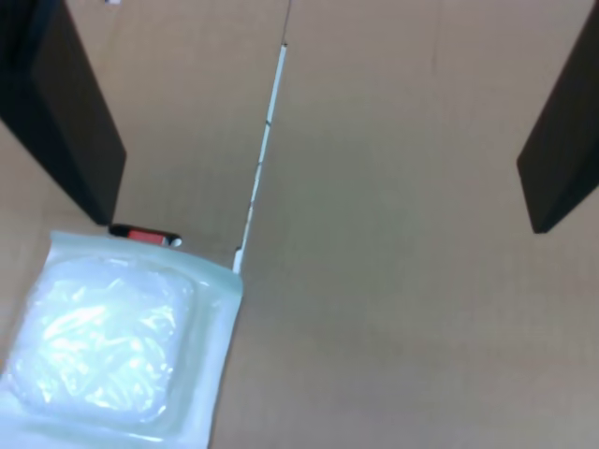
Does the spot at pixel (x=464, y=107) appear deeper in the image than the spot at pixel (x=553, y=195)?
Yes.
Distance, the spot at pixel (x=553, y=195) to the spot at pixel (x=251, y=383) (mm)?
Around 136 mm.
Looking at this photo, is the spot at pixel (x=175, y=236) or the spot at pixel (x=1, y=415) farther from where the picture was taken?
The spot at pixel (x=175, y=236).
